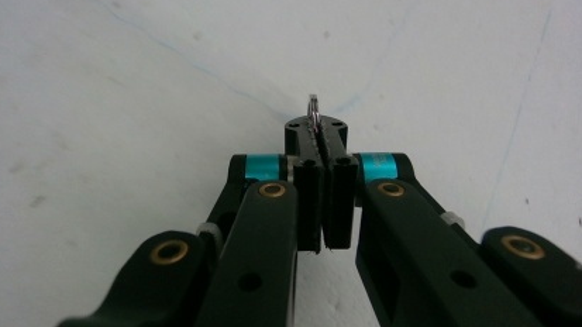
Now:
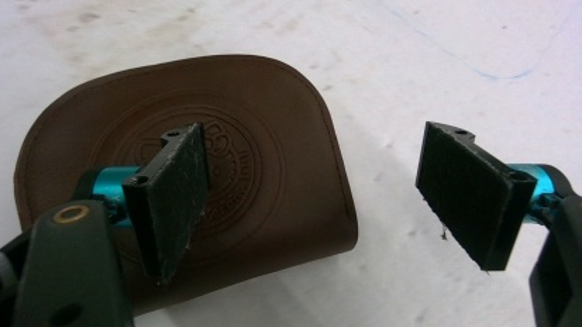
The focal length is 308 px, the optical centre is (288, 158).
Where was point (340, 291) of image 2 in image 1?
out of view
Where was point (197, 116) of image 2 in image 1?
out of view
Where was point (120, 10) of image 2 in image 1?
out of view
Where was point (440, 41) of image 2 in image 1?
[231, 76]
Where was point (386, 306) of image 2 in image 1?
out of view
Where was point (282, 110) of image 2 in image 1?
out of view
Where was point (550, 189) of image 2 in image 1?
on the gripper
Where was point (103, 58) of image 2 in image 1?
out of view
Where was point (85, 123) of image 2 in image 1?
out of view
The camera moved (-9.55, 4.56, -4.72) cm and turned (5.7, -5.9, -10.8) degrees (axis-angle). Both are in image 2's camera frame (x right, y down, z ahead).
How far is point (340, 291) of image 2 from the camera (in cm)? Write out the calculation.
In image 1: out of view, so can't triangulate
Estimated depth: about 11.8 cm
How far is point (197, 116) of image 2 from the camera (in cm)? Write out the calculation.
In image 1: out of view, so can't triangulate
Estimated depth: about 11.8 cm
